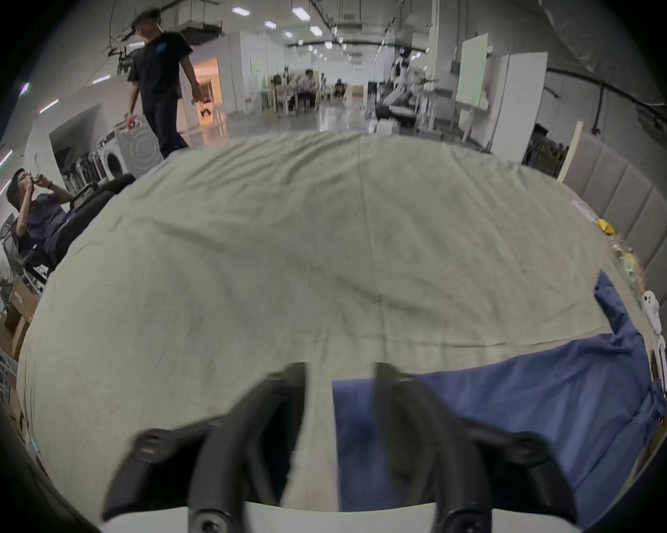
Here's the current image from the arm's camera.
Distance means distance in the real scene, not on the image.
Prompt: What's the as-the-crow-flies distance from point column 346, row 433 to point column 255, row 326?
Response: approx. 112 mm

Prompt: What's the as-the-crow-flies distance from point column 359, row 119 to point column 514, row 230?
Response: approx. 4149 mm

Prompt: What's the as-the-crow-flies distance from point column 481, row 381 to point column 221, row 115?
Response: approx. 6790 mm

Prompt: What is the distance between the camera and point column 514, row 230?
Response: approx. 268 mm

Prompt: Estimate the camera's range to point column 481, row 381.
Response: approx. 129 mm

